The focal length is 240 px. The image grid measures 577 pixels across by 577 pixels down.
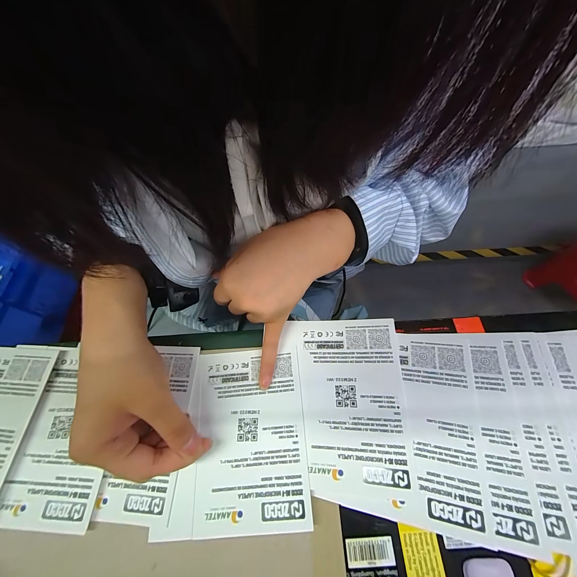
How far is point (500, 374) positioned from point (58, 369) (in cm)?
34.1

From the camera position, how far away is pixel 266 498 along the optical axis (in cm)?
16.8

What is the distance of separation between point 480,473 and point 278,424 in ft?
0.431

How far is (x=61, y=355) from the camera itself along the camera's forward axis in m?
0.207

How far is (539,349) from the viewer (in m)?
0.172

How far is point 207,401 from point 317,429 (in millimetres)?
89

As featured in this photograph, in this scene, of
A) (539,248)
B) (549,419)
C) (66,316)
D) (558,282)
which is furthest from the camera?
(539,248)

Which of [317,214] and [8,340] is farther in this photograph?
[8,340]

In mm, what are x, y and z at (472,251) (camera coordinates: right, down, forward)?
(880, -179, 1165)

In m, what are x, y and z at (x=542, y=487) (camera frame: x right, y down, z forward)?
(0.148, 0.116, 0.142)

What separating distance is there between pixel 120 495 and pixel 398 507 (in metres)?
0.190

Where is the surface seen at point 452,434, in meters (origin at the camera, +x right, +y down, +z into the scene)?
(0.110, 0.097, 0.163)

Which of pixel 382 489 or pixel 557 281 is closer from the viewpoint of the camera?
pixel 382 489

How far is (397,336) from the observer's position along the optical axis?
197 mm

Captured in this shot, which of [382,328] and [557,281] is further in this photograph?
[557,281]

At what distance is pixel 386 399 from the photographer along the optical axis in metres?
0.180

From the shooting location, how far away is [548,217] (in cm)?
114.6

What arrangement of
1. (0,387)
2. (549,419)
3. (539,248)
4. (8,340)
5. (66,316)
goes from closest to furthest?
(549,419)
(0,387)
(8,340)
(66,316)
(539,248)

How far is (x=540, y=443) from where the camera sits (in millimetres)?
150

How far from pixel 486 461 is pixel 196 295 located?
9.84 inches

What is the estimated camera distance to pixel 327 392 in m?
0.192

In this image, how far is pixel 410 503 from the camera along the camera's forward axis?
154 millimetres
